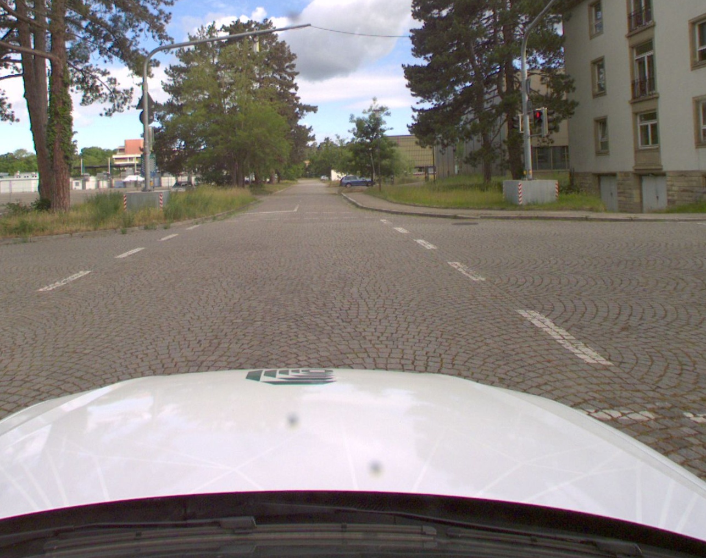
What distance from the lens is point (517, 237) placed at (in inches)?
479

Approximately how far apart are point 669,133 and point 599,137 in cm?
634

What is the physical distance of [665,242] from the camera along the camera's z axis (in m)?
11.1

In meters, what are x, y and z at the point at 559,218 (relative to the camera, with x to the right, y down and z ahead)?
(6.24, -1.95, 17.47)

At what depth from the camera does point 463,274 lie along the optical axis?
7.97 m

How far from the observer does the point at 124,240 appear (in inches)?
525

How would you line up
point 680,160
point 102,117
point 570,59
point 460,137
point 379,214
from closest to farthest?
point 379,214 < point 102,117 < point 680,160 < point 460,137 < point 570,59

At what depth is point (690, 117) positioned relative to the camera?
25445 mm

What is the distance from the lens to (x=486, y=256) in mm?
9584

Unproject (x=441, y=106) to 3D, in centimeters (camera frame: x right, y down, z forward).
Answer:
(600, -1178, 3660)

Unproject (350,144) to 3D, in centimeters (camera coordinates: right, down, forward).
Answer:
(-35, -1154, 4589)

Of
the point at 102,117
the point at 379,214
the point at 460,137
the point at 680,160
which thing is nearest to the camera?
the point at 379,214

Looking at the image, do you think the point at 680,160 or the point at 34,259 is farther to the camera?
the point at 680,160

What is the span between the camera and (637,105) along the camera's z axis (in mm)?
28998

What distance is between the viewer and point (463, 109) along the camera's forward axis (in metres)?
34.2

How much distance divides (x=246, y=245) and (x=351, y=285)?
504cm

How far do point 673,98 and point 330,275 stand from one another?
83.0 ft

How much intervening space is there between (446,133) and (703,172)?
503 inches

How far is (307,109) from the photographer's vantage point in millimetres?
58506

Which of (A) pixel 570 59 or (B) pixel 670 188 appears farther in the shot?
(A) pixel 570 59

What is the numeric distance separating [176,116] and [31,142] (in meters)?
29.3

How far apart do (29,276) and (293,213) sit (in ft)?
45.4

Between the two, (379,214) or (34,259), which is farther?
(379,214)
